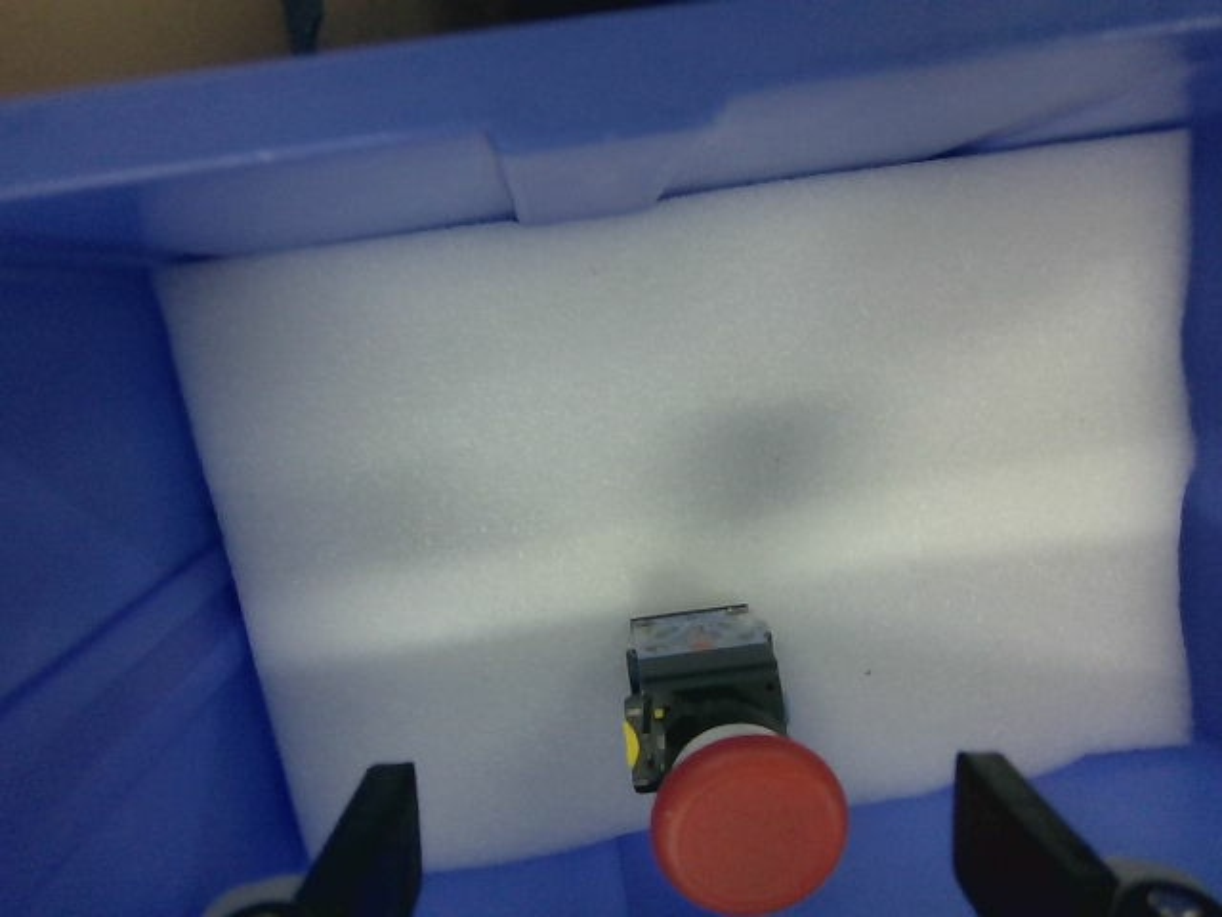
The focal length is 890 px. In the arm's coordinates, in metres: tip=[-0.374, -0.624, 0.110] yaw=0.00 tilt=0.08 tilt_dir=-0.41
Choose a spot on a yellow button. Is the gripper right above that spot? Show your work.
Yellow button: at (631, 734)
Spot straight below the gripper: (652, 682)
Gap right in the image ≈ -0.005 m
Gap up in the image ≈ -0.011 m
Image right, in the arm's axes = (cos(yaw), sin(yaw)) = (cos(0.00), sin(0.00)) = (1.000, 0.000)
Image up, in the arm's axes = (-sin(yaw), cos(yaw)) = (0.000, 1.000)
Move = gap right * image right + gap up * image up = -0.005 * (1.000, 0.000) + (-0.011) * (0.000, 1.000) = (-0.005, -0.011) m
Target = tip + move = (-0.374, -0.624) + (-0.005, -0.011) = (-0.379, -0.635) m
Length of the move = sqrt((-0.005)^2 + (-0.011)^2) = 0.012 m
Lined up (within 0.02 m)? 0.012 < 0.02, so yes
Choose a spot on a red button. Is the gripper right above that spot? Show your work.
Red button: at (749, 830)
Spot straight below the gripper: (652, 682)
Gap right in the image ≈ 0.014 m
Gap up in the image ≈ -0.015 m
Image right, in the arm's axes = (cos(yaw), sin(yaw)) = (cos(0.00), sin(0.00)) = (1.000, 0.000)
Image up, in the arm's axes = (-sin(yaw), cos(yaw)) = (0.000, 1.000)
Move = gap right * image right + gap up * image up = 0.014 * (1.000, 0.000) + (-0.015) * (0.000, 1.000) = (0.014, -0.015) m
Target = tip + move = (-0.374, -0.624) + (0.014, -0.015) = (-0.360, -0.639) m
Length of the move = sqrt(0.014^2 + (-0.015)^2) = 0.021 m
Lined up (within 0.02 m)? 0.021 >= 0.02, so no
